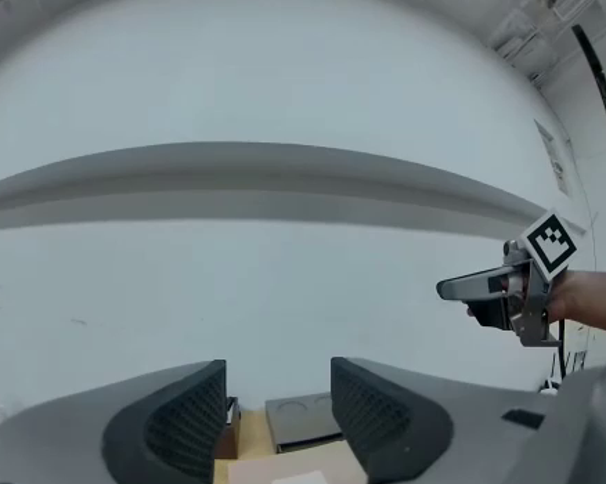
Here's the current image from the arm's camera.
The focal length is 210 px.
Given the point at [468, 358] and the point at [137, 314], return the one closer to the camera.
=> point at [137, 314]
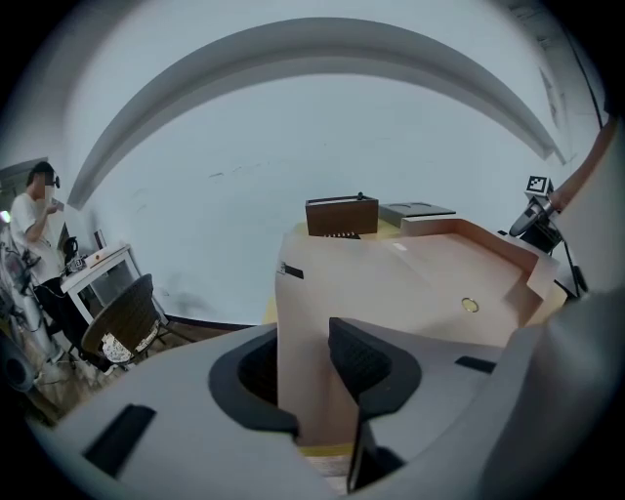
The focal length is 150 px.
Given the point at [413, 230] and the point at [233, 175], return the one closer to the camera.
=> point at [413, 230]
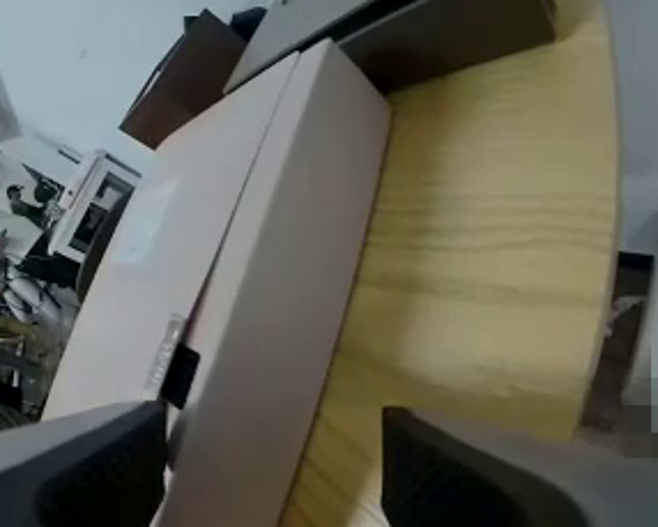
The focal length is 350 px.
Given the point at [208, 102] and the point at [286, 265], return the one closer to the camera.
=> point at [286, 265]
